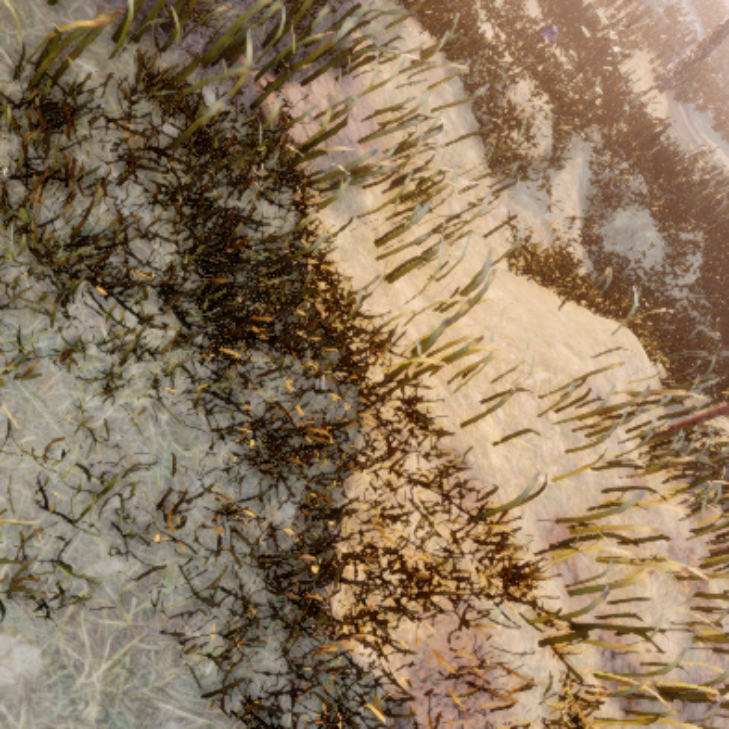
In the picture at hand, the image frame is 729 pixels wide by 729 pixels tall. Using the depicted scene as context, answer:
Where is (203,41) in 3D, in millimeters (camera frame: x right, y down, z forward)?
(-1835, -3661, 6285)

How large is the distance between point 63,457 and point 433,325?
5676mm

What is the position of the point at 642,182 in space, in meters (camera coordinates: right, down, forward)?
(7.41, -4.98, 16.61)

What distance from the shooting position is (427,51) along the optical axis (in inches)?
436

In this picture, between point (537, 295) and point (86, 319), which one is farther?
point (537, 295)

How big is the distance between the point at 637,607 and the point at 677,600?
38.8 inches

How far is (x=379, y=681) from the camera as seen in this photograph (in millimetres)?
5295

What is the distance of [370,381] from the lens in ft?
22.5

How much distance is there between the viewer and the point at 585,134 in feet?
51.6

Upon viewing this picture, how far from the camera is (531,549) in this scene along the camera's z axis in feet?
24.0

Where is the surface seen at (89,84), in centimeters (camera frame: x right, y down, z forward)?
(-249, -254, 494)

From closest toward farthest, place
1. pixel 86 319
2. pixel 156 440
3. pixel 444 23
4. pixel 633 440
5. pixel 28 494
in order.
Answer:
pixel 28 494 → pixel 86 319 → pixel 156 440 → pixel 633 440 → pixel 444 23

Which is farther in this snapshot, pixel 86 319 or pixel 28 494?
pixel 86 319

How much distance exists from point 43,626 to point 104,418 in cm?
138

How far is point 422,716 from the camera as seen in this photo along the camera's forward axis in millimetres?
5359

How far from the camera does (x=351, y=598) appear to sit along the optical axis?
5531mm

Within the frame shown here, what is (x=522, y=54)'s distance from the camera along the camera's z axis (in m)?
14.4

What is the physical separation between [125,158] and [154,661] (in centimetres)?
394

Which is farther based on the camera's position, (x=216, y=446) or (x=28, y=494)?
(x=216, y=446)

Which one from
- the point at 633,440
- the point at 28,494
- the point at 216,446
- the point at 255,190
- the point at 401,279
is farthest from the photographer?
the point at 633,440

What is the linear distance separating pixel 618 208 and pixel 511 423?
34.9ft

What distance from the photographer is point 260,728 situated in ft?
14.5

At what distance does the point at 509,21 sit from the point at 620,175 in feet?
16.8
